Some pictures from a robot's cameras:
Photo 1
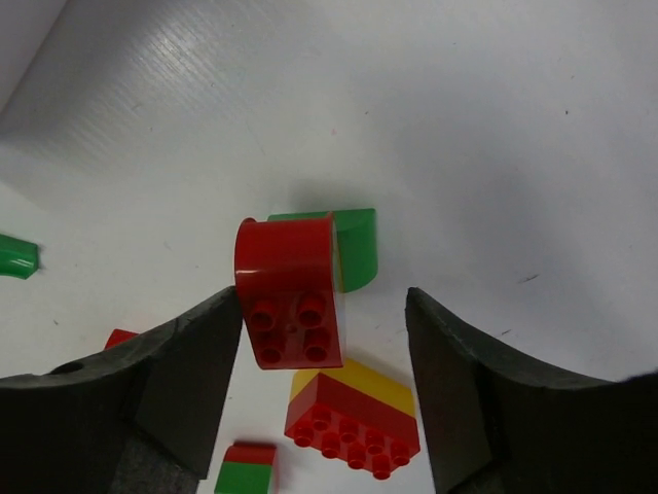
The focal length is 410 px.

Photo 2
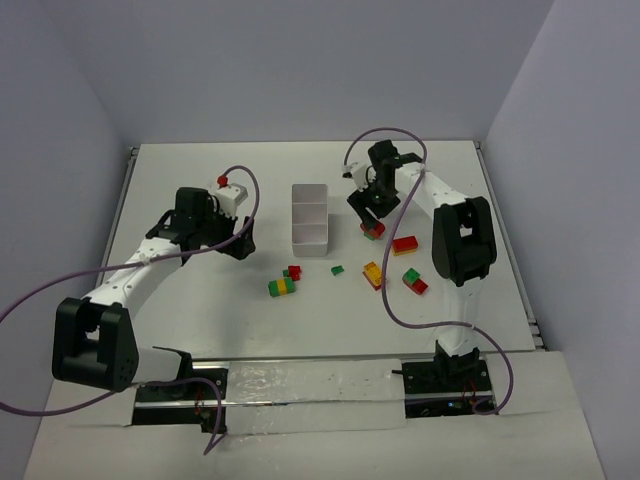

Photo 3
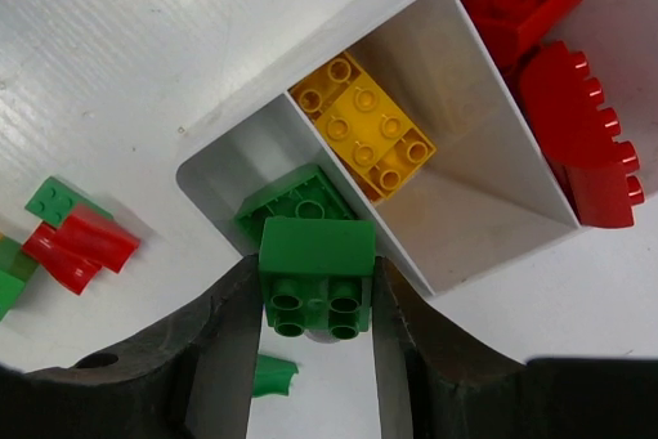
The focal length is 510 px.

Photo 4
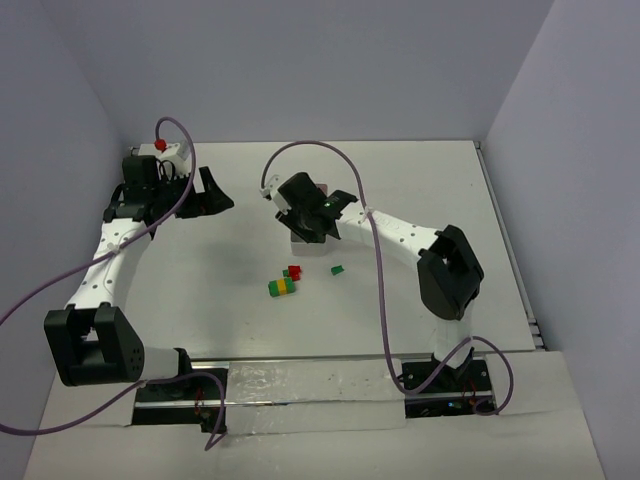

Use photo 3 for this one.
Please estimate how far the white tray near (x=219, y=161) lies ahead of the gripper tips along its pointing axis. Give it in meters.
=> Something like 0.084 m.
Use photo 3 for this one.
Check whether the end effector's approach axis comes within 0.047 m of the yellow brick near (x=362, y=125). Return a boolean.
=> true
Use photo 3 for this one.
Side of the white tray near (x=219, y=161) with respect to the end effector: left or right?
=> Confirmed: left.
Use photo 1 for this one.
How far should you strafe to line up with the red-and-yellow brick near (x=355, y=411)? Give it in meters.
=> 0.015 m to the right, more or less.
